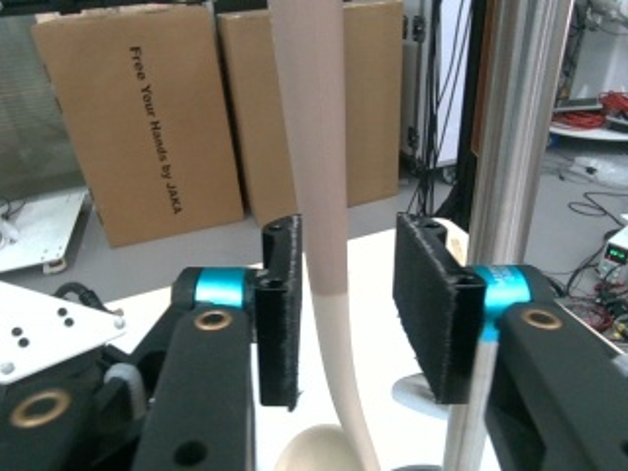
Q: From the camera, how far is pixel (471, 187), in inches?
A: 55.8
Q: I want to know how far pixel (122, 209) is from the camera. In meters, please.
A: 1.842
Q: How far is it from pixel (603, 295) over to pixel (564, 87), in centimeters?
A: 178.6
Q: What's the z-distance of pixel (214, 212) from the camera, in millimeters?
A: 1986
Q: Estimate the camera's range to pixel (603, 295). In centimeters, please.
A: 142.5
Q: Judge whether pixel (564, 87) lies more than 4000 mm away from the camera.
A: No
